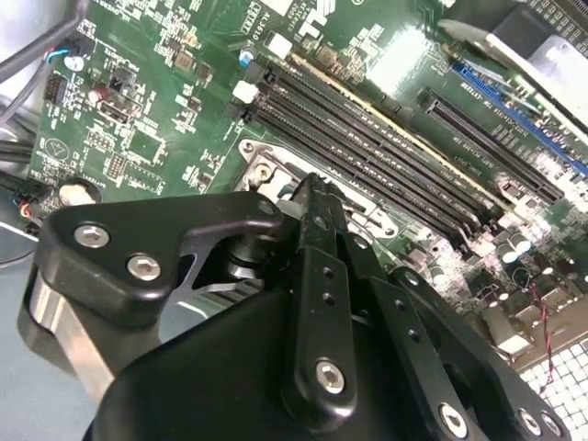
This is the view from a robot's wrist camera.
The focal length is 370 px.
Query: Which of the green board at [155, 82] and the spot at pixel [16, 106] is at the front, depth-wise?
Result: spot at pixel [16, 106]
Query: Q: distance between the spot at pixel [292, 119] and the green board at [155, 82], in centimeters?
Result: 6.7
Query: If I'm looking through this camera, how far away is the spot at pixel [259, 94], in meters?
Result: 0.159
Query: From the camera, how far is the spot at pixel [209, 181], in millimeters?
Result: 199
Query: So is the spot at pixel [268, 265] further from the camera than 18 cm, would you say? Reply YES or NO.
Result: NO.
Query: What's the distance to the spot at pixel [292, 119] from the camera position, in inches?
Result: 6.9
